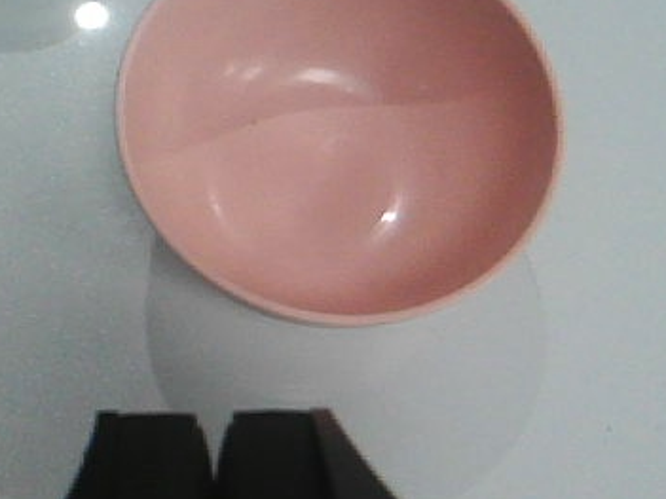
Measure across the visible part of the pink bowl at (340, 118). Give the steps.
True span ≈ 13.3 cm
Edges: (118, 123), (558, 123)
Span in pixels = 558 − 118 = 440 px
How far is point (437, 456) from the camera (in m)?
0.30
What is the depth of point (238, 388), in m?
0.31
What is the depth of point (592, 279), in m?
0.33
